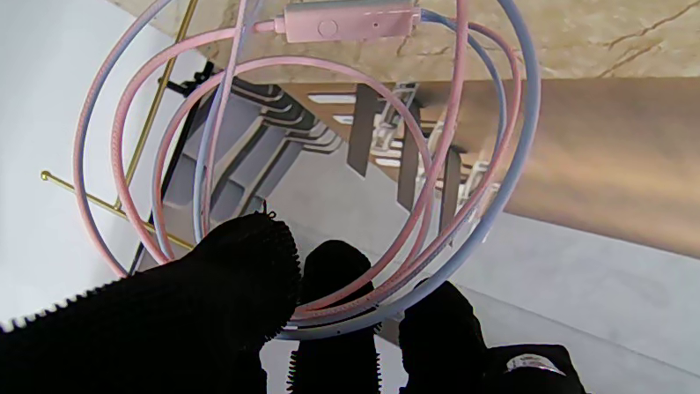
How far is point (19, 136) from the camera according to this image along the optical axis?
52.91 inches

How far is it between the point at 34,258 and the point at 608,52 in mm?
1580

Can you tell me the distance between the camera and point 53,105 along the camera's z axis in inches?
54.22

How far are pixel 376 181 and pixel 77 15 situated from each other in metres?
1.17

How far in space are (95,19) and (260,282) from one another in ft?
5.20

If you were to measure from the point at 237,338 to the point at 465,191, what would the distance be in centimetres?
50.1

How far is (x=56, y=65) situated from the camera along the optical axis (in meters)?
1.37

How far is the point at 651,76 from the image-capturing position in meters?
0.42

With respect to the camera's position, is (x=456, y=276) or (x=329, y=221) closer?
(x=456, y=276)

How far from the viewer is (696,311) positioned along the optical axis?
373 millimetres

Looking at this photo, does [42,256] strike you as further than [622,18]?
Yes

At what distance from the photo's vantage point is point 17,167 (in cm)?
135.5

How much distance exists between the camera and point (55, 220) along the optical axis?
4.714 ft

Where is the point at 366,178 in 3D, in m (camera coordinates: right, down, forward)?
(0.023, -0.023, 0.687)

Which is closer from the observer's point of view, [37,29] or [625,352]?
[625,352]

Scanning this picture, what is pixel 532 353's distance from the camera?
0.10m

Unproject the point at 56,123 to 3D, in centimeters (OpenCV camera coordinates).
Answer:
(-84.9, -20.8, 139.0)
